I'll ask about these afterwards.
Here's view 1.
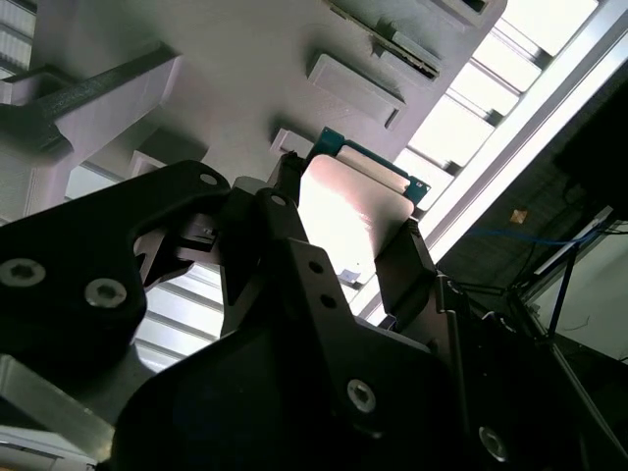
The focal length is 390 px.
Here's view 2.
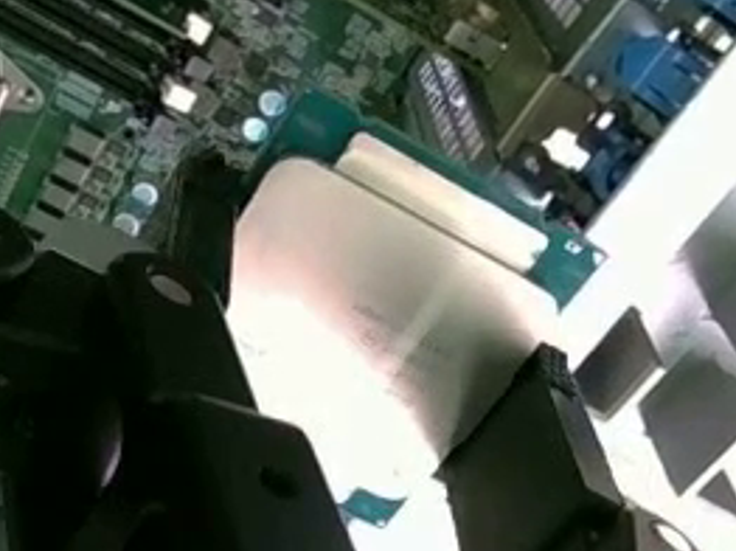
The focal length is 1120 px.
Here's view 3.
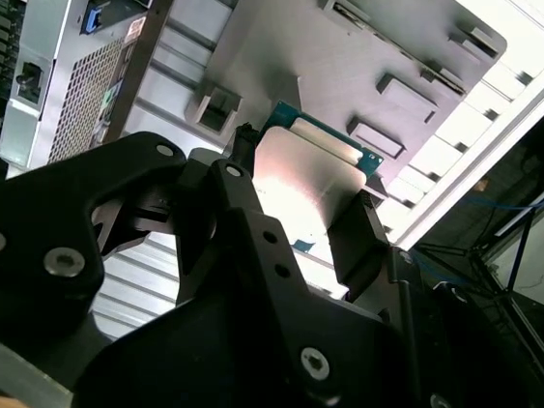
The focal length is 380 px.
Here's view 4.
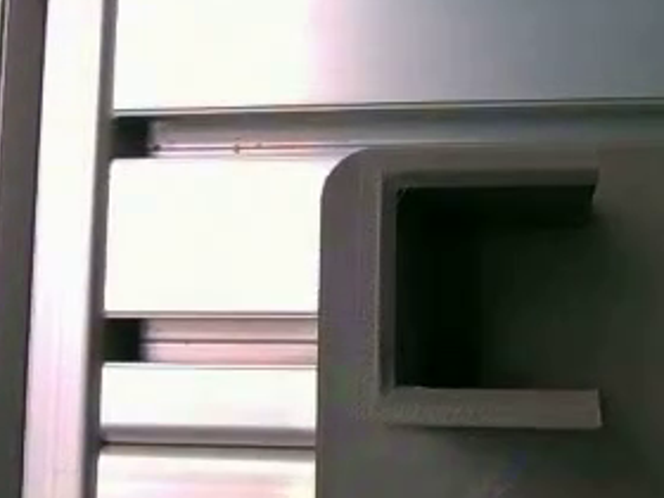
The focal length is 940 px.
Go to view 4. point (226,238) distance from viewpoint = 18.4 centimeters
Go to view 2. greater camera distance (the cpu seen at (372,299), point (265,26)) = point (265,26)
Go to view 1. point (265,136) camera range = 24.3 centimeters
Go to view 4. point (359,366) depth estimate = 16.3 centimeters
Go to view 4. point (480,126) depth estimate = 17.8 centimeters
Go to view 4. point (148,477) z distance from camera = 17.8 centimeters
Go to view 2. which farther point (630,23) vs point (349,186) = point (630,23)
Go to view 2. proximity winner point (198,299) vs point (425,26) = point (198,299)
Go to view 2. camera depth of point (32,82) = 33.1 centimeters
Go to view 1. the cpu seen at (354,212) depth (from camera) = 14.4 centimeters
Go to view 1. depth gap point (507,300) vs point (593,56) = 102.9 centimeters
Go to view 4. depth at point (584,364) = 16.0 centimeters
